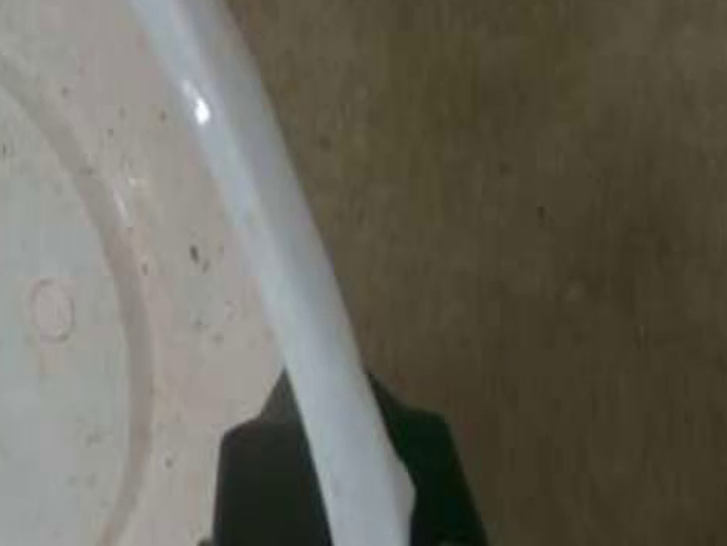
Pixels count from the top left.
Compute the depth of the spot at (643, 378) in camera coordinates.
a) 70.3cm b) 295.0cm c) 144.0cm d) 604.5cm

a)

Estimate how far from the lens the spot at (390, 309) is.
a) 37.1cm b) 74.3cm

b)

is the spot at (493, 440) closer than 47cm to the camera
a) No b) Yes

a)

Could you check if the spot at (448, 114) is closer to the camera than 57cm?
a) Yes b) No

b)

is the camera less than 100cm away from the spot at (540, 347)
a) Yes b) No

a)

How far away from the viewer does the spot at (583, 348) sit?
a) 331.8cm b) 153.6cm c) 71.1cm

c)

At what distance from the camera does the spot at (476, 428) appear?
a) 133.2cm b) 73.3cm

b)

